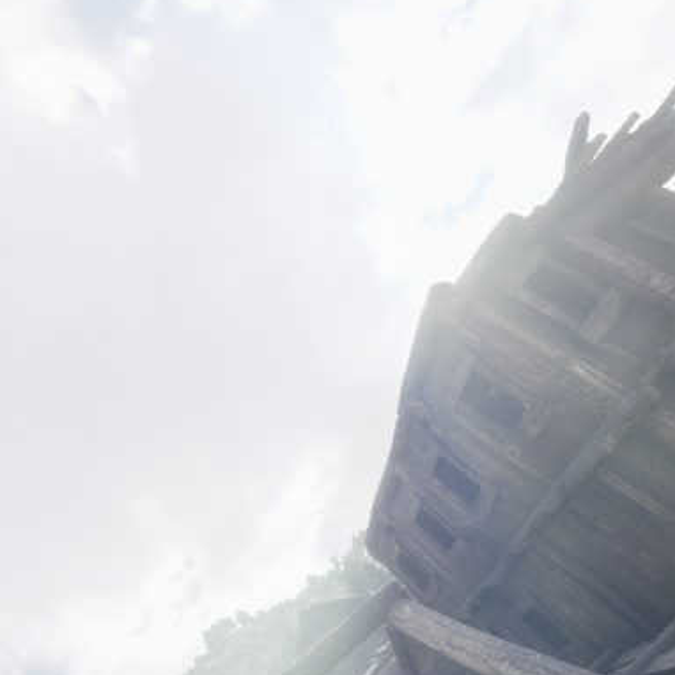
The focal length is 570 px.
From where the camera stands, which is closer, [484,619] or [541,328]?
[541,328]

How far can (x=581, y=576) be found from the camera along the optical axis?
8.76 meters

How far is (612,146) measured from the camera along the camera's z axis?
941cm

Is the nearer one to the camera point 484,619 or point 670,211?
point 670,211

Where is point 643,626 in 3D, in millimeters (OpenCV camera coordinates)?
(4567, 4324, 8087)

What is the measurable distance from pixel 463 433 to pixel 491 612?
195 inches

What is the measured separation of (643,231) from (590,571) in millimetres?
7717

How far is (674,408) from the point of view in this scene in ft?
22.3

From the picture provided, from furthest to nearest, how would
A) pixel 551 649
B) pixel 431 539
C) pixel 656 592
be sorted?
pixel 431 539 → pixel 551 649 → pixel 656 592

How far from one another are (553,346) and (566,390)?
0.59m

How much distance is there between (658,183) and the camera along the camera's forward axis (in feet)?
33.1

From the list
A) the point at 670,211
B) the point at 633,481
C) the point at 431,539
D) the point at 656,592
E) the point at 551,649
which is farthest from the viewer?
the point at 431,539

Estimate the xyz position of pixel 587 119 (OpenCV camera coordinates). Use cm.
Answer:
(375, -319, 903)

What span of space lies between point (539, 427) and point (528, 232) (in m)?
2.92

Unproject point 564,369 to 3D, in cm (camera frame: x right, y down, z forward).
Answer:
(284, 44, 716)

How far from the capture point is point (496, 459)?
8.91 m

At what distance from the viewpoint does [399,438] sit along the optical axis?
10.6 m

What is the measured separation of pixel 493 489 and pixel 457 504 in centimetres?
134

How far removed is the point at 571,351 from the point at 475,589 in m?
6.46

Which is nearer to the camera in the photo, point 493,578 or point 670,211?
point 670,211

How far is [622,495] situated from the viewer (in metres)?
7.41

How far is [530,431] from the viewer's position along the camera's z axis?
7947mm

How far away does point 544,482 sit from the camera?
839 cm
